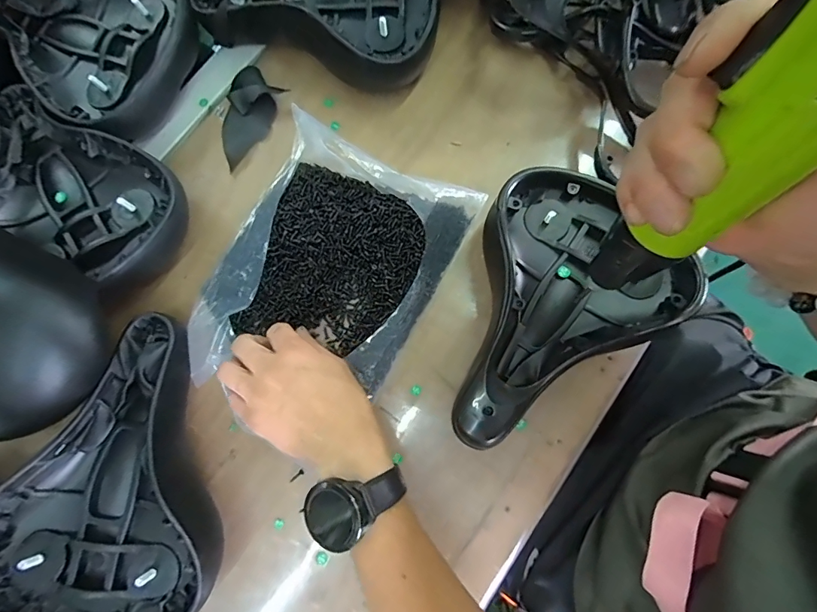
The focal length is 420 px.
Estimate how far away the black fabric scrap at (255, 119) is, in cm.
44.7
